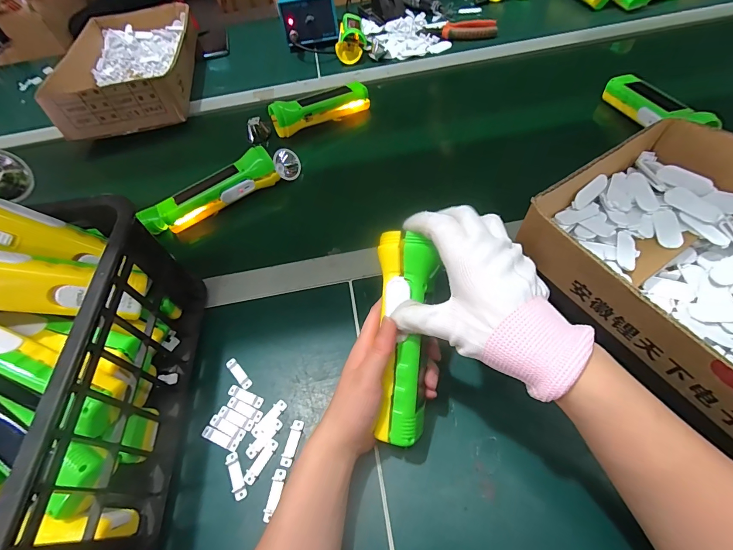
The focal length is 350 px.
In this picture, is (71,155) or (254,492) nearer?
(254,492)

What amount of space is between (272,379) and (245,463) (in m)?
0.074

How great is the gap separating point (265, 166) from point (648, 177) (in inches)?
18.15

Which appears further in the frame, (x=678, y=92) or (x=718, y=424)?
(x=678, y=92)

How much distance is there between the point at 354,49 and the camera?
712 mm

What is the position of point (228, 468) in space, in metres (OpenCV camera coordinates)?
(-0.117, 0.164, 0.296)

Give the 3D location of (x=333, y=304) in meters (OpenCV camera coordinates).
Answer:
(-0.037, 0.032, 0.384)

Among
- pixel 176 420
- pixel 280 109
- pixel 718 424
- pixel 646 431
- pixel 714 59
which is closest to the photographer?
pixel 646 431

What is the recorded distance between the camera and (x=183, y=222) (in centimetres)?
47.1

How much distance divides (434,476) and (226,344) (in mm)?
237

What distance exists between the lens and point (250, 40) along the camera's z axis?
0.846m

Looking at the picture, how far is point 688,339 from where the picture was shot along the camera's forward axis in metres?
0.237

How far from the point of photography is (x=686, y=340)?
0.239 m

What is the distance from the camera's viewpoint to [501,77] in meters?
0.990

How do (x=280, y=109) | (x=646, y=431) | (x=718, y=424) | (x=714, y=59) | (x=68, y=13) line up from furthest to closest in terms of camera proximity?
1. (x=68, y=13)
2. (x=714, y=59)
3. (x=280, y=109)
4. (x=718, y=424)
5. (x=646, y=431)

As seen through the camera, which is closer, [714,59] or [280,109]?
[280,109]

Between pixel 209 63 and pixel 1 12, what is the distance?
1781 millimetres

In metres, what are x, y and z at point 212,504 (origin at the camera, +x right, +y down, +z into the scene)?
(-0.125, 0.187, 0.284)

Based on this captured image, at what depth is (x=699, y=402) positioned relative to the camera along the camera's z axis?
256 mm

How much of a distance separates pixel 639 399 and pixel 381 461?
0.191 metres

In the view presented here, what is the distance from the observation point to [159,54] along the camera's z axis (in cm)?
79.0

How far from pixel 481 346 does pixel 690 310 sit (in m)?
0.263

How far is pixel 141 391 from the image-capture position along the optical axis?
1.056 feet
